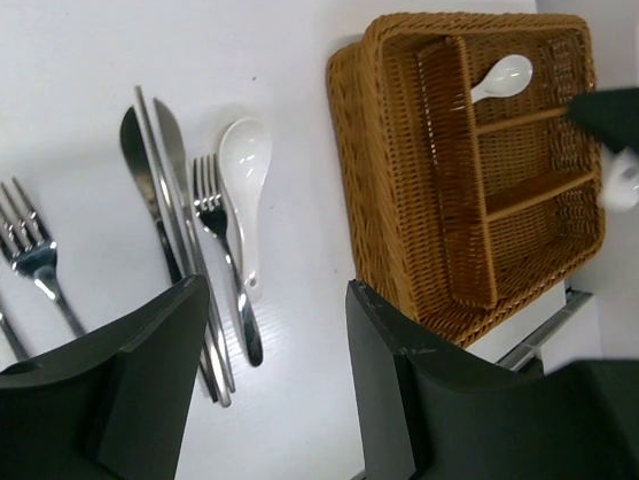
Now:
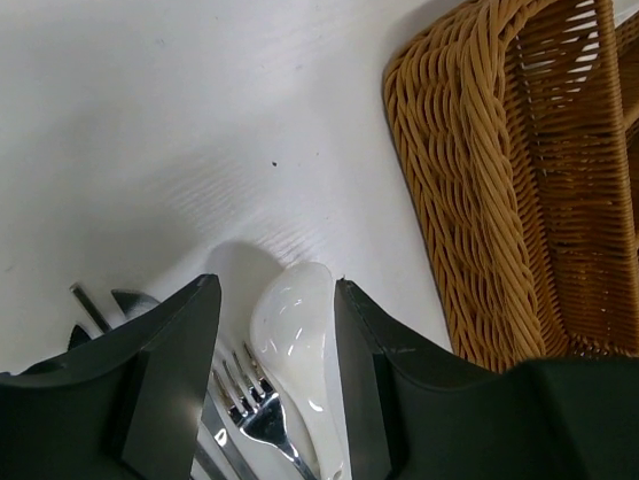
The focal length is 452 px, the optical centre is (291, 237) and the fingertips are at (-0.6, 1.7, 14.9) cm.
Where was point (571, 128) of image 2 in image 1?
[447, 133]
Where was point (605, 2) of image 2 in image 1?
[460, 50]
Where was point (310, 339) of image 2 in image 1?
[254, 176]
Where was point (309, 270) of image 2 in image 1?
[260, 132]
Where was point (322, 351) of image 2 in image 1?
[260, 188]
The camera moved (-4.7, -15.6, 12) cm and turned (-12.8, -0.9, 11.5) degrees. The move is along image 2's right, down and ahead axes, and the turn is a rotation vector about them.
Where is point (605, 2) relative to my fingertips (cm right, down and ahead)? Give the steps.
In image 1: (460, 50)
Lens distortion: small
Without the rotation = (460, 50) rotated by (12.8, 0.9, -11.5) degrees = (435, -121)
Shift in x = 435 - 605 = -170 px
Pixels from centre = 435 - 291 = 144 px
Depth = (focal length · move right - pixels from centre · move ahead) / shift = (452 · (-4.7) - 144 · 12) / (-170) = (-2124.4 - 1728) / (-170) = -3852.4 / (-170) = 22.7 cm
Right of the camera ≈ 16.0 cm
Down from the camera ≈ -12.0 cm
Offset = (right, down, depth) - fingertips = (16.0, -12.0, 22.7) - (-0.6, 1.7, 14.9) = (16.6, -13.7, 7.8) cm
Is that point where the fingertips would close? no
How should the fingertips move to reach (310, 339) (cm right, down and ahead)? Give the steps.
In image 1: (254, 176)
Lens distortion: small
Without the rotation = (254, 176) rotated by (12.8, 0.9, -11.5) degrees = (237, 78)
Shift in y = 78 - 339 = -261 px
Pixels from centre = 78 - 237 = -159 px
Depth = (focal length · move down - pixels from centre · move ahead) / shift = (452 · (-15.6) - (-159) · 12) / (-261) = (-7051.2 - (-1908)) / (-261) = -5143.2 / (-261) = 19.7 cm
Right of the camera = (x - centre x) · depth / focal length = (310 - 291) · 19.7 / 452 = 0.8 cm
Down from the camera = (y - centre y) · depth / focal length = (339 - 237) · 19.7 / 452 = 4.4 cm
Offset = (right, down, depth) - fingertips = (0.8, 4.4, 19.7) - (-0.6, 1.7, 14.9) = (1.4, 2.7, 4.8) cm
Is that point where the fingertips would close? no
